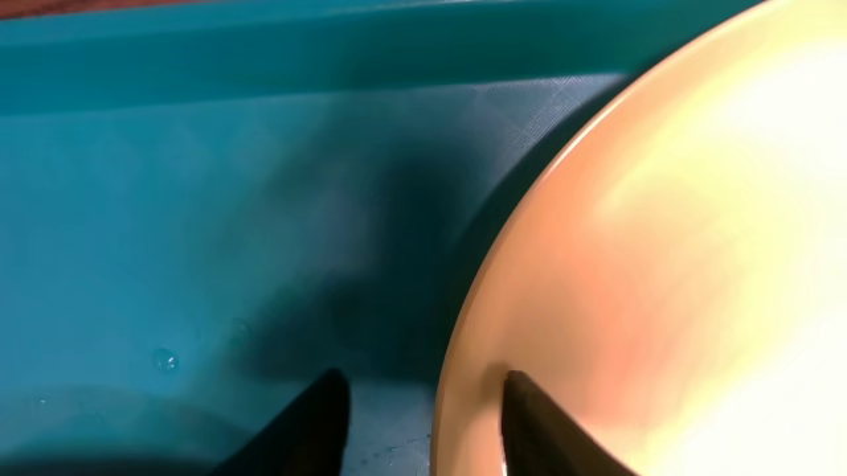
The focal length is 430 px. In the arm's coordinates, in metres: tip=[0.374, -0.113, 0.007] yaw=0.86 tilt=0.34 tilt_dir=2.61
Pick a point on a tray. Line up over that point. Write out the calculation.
Tray: pixel (197, 198)
Where the gripper would land: (424, 370)
Gap right in the picture: about -0.056 m
Gap up in the picture: about 0.042 m
Picture right, in the arm's axes = (cos(yaw), sin(yaw)) = (cos(0.86), sin(0.86)) = (0.652, 0.758)
Picture up, in the arm's axes = (-sin(yaw), cos(yaw)) = (-0.758, 0.652)
Move = gap right * picture right + gap up * picture up = -0.056 * (0.652, 0.758) + 0.042 * (-0.758, 0.652) = (-0.068, -0.015) m
Goal = tip + move = (0.374, -0.113) + (-0.068, -0.015) = (0.306, -0.128) m
Length of the move = sqrt((-0.068)^2 + (-0.015)^2) = 0.070 m
Already lined up (within 0.02 m)? 0.070 >= 0.02, so no
